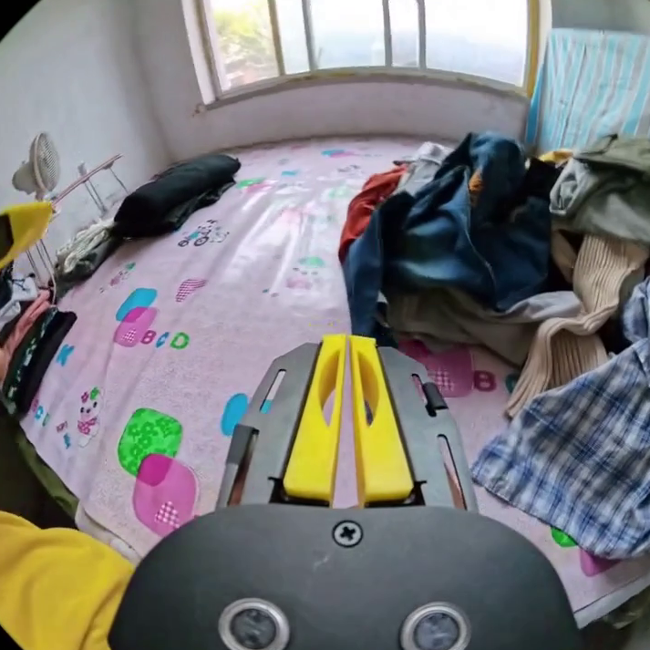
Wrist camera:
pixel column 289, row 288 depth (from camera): 0.58 meters.
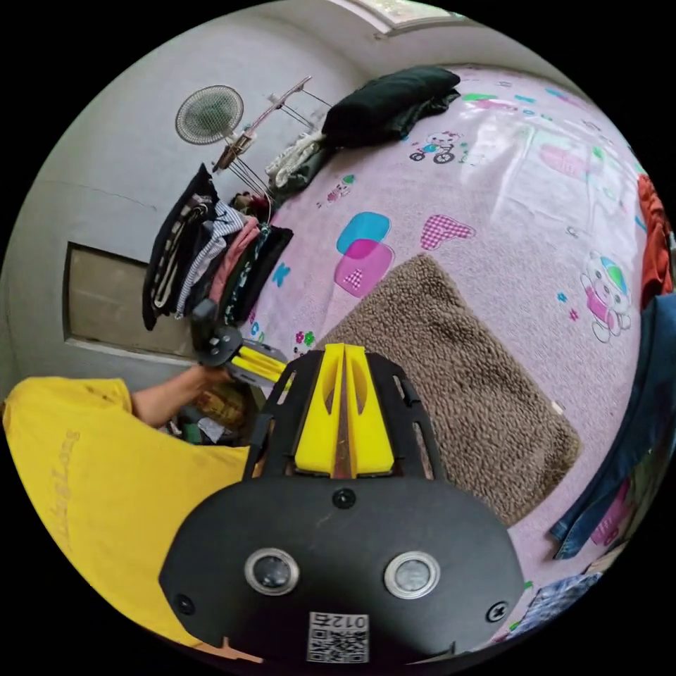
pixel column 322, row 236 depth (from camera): 0.54 meters.
